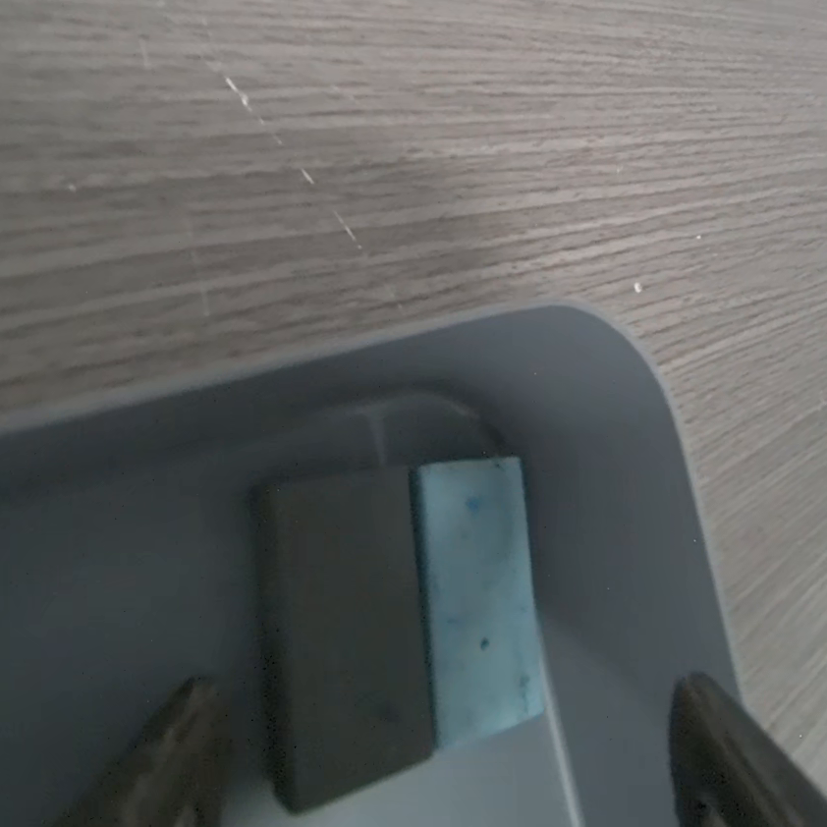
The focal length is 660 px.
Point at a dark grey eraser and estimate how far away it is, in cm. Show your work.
Location: (343, 607)
Edge pixels: (264, 648), (424, 632)
Span in the image = √((424 − 264)² + (648 − 632)²) = 161 px
True span ≈ 2.5 cm
Distance from the camera = focal length × true span ÷ span in the image = 660 × 2.5 ÷ 161 = 10.2 cm
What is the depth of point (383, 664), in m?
0.102
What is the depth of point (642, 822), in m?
0.123
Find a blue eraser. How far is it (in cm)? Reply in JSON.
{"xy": [467, 497], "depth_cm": 11.5}
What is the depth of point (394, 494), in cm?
10.7
